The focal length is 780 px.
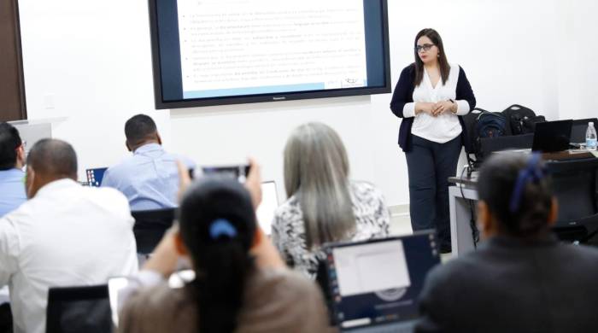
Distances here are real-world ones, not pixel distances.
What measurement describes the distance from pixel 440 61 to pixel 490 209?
4058mm

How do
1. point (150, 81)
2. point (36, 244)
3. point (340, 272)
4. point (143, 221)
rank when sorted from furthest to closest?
point (150, 81) > point (143, 221) > point (36, 244) > point (340, 272)

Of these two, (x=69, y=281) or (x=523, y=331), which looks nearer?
(x=523, y=331)

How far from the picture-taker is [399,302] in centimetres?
219

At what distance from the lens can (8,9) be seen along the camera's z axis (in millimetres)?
6152

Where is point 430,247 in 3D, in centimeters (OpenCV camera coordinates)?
(38, 23, 223)

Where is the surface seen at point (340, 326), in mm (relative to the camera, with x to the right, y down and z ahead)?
(112, 435, 2109)

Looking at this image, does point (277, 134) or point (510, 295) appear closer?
point (510, 295)

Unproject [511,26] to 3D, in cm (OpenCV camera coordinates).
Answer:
(211, -140, 774)

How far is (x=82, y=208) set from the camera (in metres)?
2.76

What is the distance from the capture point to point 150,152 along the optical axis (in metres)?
4.03

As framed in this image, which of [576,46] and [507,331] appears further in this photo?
[576,46]

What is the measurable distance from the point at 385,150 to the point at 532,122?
1408mm

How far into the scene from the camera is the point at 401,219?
7348 mm

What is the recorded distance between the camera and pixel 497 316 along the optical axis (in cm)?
170

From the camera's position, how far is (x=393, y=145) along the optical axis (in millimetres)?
7430

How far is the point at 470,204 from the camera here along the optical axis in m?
5.01

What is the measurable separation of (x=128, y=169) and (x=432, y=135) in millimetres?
2563

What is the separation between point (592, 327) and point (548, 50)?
6.51 meters

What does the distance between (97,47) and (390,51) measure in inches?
106

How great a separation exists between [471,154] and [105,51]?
3.51m

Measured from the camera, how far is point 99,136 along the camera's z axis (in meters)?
6.39

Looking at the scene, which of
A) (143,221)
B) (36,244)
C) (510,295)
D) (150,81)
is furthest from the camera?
(150,81)
